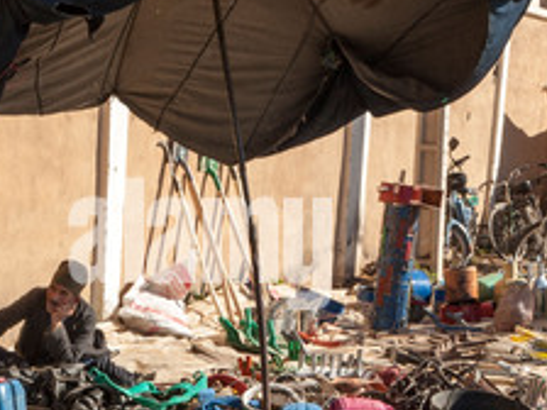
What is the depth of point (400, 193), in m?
9.141
